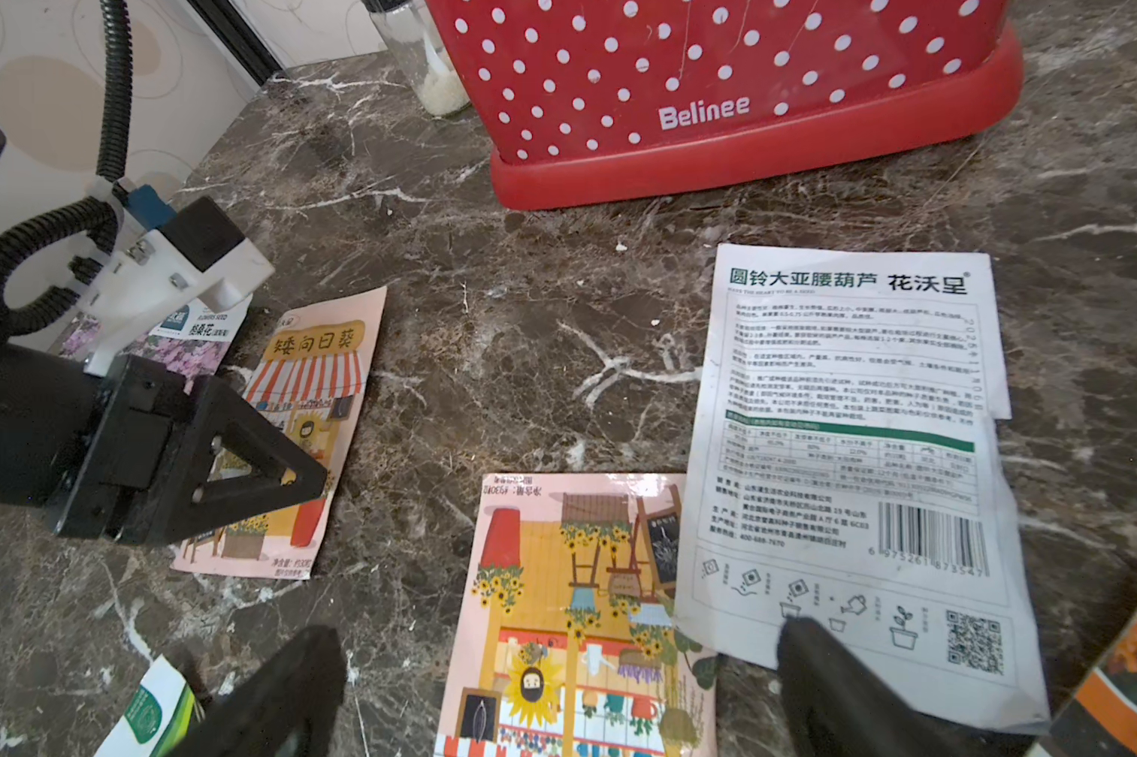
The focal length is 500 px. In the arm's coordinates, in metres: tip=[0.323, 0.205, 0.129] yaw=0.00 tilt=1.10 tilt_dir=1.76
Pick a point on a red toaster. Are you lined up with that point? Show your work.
Red toaster: at (678, 52)
Spot straight below the gripper: (668, 687)
Gap right in the picture ≈ 0.046 m
Gap up in the picture ≈ 0.224 m
Picture right, in the arm's axes = (cos(yaw), sin(yaw)) = (cos(0.00), sin(0.00)) = (1.000, 0.000)
Picture up, in the arm's axes = (-sin(yaw), cos(yaw)) = (0.000, 1.000)
Move = gap right * picture right + gap up * picture up = 0.046 * (1.000, 0.000) + 0.224 * (0.000, 1.000) = (0.046, 0.224) m
Goal = tip + move = (0.323, 0.205) + (0.046, 0.224) = (0.369, 0.429) m
Distance to move = sqrt(0.046^2 + 0.224^2) = 0.229 m
Lined up (within 0.02 m)? 0.229 >= 0.02, so no
